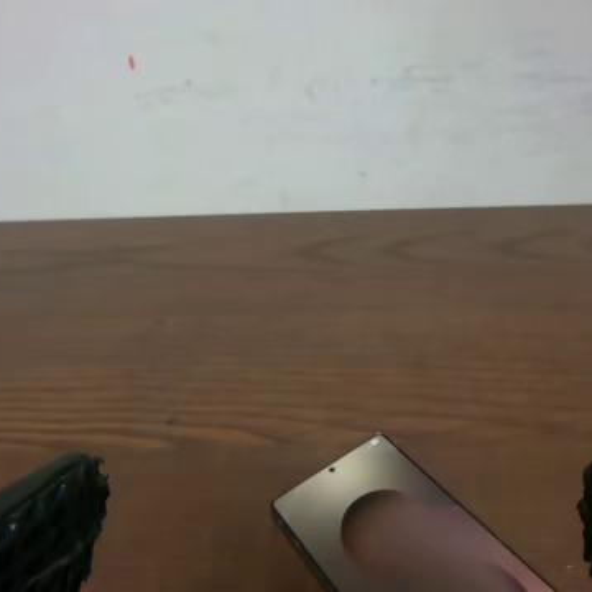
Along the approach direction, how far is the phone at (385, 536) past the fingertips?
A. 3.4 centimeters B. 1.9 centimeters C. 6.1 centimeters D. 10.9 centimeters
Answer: D
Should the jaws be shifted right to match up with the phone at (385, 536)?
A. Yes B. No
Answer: A
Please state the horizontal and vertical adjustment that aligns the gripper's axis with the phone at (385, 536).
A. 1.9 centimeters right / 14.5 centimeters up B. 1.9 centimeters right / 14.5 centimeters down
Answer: B
